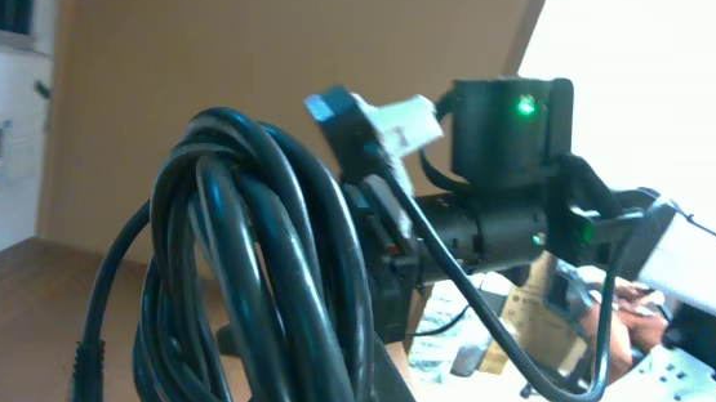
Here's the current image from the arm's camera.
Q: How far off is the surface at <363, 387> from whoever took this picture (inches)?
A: 2.6 inches
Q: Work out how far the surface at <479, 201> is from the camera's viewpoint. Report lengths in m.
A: 0.264 metres
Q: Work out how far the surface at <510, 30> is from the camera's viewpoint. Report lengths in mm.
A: 805 millimetres
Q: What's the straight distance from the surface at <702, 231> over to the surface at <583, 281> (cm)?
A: 231.7 centimetres
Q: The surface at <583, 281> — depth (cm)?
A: 236.5 centimetres
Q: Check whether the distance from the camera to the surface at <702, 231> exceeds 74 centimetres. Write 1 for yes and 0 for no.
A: 0
